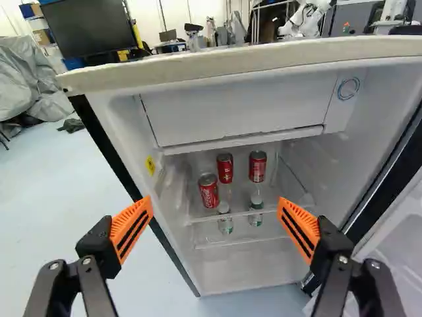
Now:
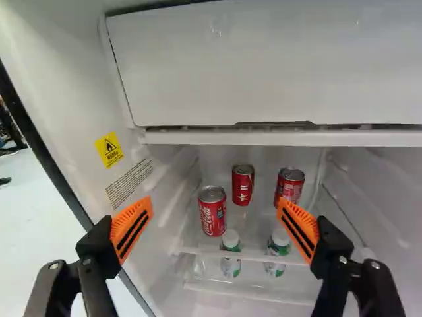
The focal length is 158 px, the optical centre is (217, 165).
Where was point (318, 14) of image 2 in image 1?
[257, 81]
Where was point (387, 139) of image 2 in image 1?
[301, 133]
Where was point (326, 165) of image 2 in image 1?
[281, 144]
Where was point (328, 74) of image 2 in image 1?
[266, 108]
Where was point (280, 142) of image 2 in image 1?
[247, 143]
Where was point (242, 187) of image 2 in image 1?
[225, 170]
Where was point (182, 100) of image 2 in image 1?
[189, 128]
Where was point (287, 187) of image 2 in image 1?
[256, 164]
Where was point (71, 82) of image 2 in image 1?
[132, 133]
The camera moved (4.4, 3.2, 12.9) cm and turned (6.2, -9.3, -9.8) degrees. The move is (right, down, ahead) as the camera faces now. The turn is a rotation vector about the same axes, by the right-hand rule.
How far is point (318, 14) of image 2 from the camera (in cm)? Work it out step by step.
Same point in image 1: (257, 81)
Lens distortion: too large to triangulate
Depth ≈ 12.7 cm
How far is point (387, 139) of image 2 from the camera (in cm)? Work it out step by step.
Same point in image 1: (301, 133)
Lens distortion: too large to triangulate
Depth ≈ 17.2 cm
